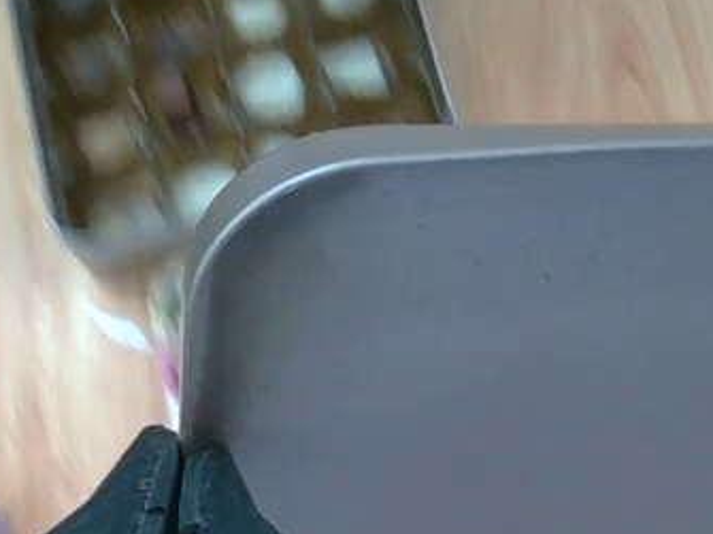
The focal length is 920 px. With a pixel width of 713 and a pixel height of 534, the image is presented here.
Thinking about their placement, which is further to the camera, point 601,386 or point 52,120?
point 52,120

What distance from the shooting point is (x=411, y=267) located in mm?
136

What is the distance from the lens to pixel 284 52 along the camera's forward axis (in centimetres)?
45.2

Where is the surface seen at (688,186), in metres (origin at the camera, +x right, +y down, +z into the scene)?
(0.046, -0.011, 0.139)

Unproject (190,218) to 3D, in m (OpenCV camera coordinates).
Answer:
(-0.080, -0.023, 0.433)

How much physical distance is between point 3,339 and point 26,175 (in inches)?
3.43

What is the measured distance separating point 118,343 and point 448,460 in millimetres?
308

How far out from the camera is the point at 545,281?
143 mm

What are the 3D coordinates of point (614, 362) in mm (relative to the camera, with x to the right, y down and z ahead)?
(41, 16, 154)

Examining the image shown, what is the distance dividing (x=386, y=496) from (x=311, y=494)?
0.044 feet

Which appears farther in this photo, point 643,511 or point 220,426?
point 643,511

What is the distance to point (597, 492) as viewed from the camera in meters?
0.169

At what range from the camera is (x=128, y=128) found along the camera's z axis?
0.444 metres

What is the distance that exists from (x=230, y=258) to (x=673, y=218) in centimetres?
6.5

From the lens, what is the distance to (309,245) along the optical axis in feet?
0.424

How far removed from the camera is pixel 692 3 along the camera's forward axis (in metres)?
0.480

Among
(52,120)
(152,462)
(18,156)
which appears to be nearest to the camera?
(152,462)

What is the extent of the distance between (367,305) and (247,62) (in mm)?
336

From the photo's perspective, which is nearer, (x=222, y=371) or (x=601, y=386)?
(x=222, y=371)

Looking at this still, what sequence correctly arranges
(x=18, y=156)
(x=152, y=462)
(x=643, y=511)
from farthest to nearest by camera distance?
(x=18, y=156) → (x=643, y=511) → (x=152, y=462)

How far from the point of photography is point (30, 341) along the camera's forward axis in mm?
436

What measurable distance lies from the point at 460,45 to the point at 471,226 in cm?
35.8

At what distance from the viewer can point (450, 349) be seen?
145 mm
